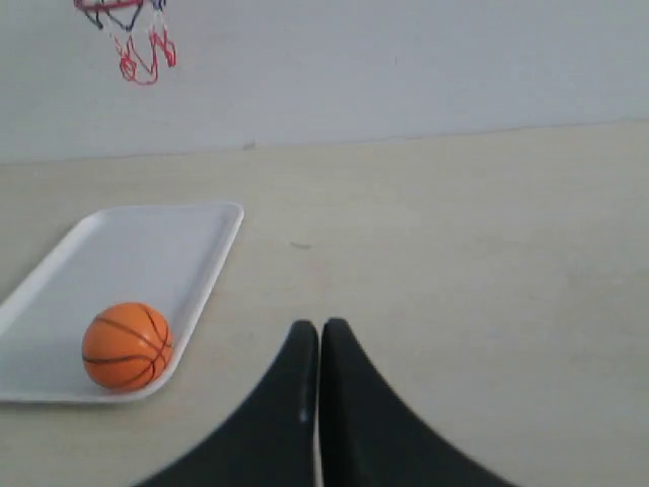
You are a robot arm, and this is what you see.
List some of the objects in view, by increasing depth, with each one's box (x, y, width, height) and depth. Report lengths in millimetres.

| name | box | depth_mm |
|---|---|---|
| orange basketball | [82, 302, 90, 90] | 341 |
| white tray | [0, 203, 243, 200] | 507 |
| toy basketball hoop | [73, 0, 103, 85] | 635 |

